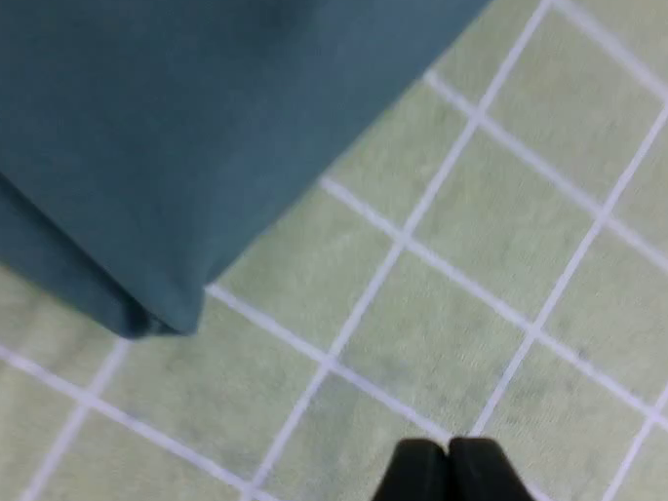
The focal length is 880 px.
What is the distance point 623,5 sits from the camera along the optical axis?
26.9cm

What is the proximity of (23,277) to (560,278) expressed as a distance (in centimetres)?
15.2

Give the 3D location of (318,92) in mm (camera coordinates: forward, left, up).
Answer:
(204, 3, 36)

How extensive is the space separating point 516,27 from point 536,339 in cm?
9.5

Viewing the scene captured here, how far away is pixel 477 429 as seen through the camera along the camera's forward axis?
265 mm

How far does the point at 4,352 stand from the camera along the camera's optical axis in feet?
0.78

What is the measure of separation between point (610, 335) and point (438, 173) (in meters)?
0.08

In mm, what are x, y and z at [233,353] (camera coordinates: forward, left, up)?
(249, 28, -29)

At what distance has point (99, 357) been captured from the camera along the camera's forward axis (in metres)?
0.24

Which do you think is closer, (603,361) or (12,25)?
(12,25)

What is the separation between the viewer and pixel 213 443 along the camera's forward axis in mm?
249

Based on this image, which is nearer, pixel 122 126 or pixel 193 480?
pixel 122 126

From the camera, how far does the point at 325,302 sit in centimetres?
25.4

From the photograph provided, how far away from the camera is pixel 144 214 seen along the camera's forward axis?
0.21 metres

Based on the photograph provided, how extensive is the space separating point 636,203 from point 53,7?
17.7 cm

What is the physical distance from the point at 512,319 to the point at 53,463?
0.14 m

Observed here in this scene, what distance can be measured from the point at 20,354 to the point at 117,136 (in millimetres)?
75

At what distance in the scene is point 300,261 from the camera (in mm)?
252

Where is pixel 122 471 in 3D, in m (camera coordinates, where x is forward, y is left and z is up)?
(0.244, 0.057, -0.060)

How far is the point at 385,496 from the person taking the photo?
0.314ft

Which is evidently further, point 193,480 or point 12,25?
point 193,480
